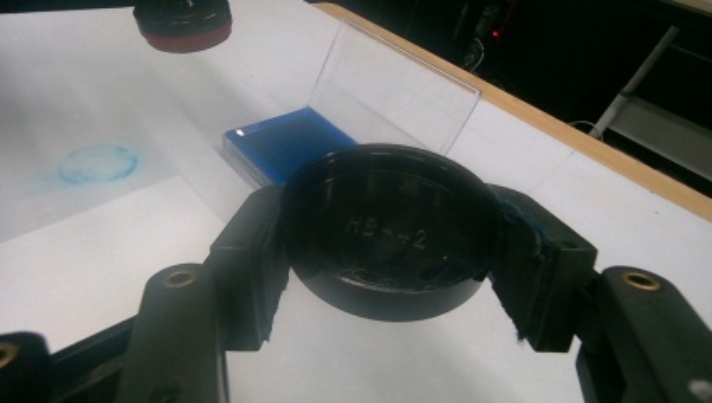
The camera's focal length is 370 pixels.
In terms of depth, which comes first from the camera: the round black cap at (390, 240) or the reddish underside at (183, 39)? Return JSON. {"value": "round black cap"}
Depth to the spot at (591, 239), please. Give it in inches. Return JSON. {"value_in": 11.5}
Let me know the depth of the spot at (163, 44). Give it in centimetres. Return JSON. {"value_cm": 19.8}
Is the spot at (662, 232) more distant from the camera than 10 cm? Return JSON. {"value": true}
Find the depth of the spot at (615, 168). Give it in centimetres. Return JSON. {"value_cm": 40.9}
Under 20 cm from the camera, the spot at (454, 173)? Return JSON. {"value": true}
